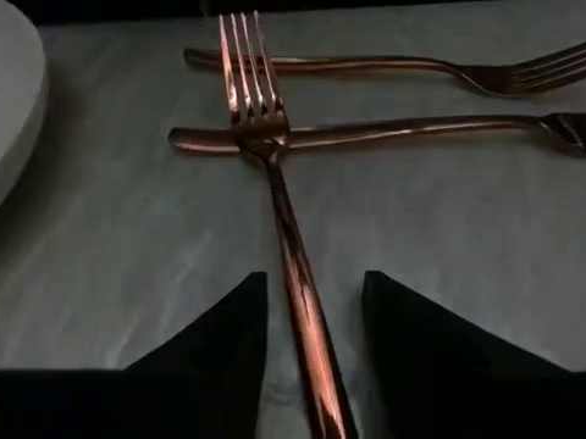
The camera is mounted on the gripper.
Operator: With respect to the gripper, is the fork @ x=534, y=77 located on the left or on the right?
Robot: Right.
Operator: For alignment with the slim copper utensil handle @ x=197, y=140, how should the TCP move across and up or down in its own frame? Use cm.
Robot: 4.1 cm left; 3.2 cm up.
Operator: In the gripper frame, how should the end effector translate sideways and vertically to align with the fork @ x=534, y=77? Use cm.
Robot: 9.2 cm right; 5.5 cm up.
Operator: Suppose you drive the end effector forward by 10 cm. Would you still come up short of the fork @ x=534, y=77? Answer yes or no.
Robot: No.
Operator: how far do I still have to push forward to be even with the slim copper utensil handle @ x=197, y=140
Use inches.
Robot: 2.0 in.
